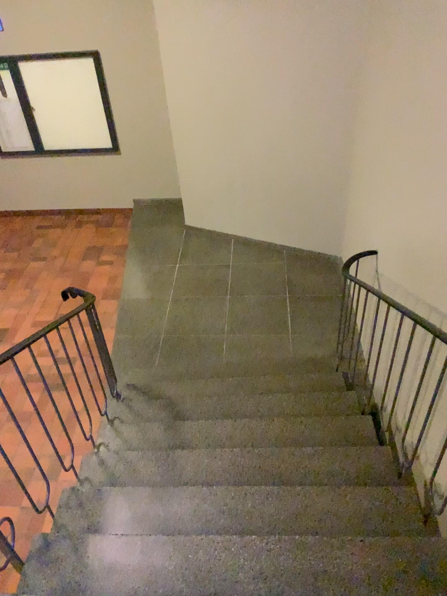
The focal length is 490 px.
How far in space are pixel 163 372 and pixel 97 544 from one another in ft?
6.56

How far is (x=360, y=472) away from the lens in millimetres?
2414

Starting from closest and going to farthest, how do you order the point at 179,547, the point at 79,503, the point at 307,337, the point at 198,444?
the point at 179,547
the point at 79,503
the point at 198,444
the point at 307,337

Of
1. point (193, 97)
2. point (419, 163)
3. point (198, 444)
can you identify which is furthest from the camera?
point (193, 97)

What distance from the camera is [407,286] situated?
2777mm

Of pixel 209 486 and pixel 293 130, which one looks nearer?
pixel 209 486

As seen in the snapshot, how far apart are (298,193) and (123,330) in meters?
2.17

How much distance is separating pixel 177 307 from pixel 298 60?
8.05 ft

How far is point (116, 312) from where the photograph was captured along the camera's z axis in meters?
4.82

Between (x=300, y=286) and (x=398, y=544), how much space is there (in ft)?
10.6

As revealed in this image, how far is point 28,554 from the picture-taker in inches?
76.2

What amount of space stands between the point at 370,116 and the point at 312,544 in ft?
9.31

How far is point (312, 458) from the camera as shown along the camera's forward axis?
101 inches

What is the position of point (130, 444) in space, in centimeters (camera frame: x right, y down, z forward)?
(-53, 88, 283)

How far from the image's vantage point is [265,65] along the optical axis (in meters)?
4.30

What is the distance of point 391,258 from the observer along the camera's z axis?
3.10 m

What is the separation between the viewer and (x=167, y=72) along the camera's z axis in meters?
4.79

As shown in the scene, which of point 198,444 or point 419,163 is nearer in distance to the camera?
point 419,163

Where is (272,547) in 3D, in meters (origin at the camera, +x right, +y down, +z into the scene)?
(0.19, 0.98, 1.91)

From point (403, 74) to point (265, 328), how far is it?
2417mm

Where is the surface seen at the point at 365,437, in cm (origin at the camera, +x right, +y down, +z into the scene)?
(80, 82, 278)

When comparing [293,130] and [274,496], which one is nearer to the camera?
[274,496]

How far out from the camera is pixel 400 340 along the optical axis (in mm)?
2771
